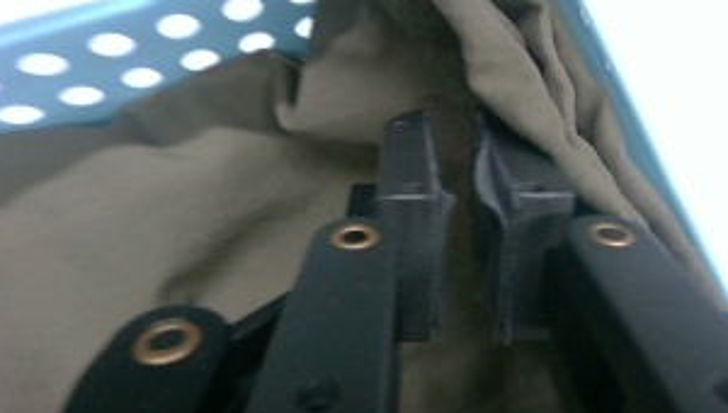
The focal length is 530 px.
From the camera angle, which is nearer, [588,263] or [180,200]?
[588,263]

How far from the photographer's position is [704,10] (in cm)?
16.9

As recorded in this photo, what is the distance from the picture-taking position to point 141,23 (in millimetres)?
120

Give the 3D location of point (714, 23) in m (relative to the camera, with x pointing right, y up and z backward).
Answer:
(0.122, 0.064, -0.169)

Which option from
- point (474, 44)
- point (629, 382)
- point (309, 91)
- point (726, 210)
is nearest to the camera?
point (629, 382)

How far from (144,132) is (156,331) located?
9.1cm

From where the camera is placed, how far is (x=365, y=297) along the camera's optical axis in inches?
2.56

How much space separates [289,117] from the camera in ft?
0.448

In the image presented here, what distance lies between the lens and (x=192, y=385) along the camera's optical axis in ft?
0.190

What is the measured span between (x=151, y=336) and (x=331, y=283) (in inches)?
0.86

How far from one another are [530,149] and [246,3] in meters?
0.076

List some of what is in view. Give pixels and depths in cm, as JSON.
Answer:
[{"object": "olive cloth", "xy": [139, 236], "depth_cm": 14.2}]

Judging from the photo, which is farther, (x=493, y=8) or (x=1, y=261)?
(x=1, y=261)

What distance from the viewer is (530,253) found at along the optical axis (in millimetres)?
81

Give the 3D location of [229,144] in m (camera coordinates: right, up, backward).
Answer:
(-0.036, 0.017, -0.144)

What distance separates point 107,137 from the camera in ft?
0.469

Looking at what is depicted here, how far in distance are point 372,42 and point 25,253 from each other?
3.98 inches

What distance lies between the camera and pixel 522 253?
81 millimetres
